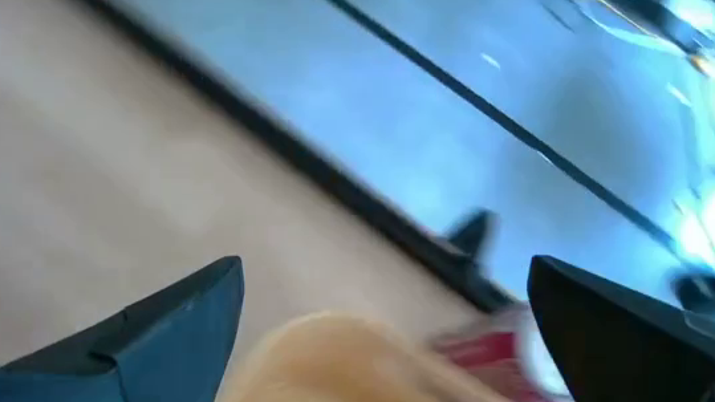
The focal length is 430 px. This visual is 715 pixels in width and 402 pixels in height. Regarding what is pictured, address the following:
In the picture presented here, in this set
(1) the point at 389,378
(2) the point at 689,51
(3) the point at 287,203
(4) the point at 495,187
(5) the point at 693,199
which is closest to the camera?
(1) the point at 389,378

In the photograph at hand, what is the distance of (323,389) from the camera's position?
0.965ft

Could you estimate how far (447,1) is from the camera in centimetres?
223.4

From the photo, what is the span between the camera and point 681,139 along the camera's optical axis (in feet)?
7.640

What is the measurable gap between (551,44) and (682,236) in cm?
116.8

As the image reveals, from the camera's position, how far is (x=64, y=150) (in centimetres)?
33.8

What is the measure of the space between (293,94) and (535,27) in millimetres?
1531

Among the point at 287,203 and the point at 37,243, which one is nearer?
the point at 37,243

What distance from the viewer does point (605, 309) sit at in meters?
0.081

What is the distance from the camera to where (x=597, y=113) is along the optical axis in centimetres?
219.2

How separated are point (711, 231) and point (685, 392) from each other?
259.6 centimetres

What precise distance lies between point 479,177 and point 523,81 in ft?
2.297

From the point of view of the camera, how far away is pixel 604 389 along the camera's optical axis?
82 mm

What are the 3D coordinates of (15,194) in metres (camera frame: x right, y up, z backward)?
(-0.254, 0.005, -0.312)

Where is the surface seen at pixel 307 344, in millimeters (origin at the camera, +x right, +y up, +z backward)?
(-26, -73, -216)

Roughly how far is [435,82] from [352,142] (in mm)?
564

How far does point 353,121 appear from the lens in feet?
5.426

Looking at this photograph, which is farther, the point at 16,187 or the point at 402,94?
the point at 402,94

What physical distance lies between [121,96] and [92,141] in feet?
0.171

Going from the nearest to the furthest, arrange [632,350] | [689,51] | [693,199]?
[632,350]
[693,199]
[689,51]

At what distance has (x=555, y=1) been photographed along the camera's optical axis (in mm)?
2568

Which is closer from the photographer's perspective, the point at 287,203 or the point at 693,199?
the point at 287,203

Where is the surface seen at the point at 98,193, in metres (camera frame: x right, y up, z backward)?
(-0.203, 0.006, -0.331)
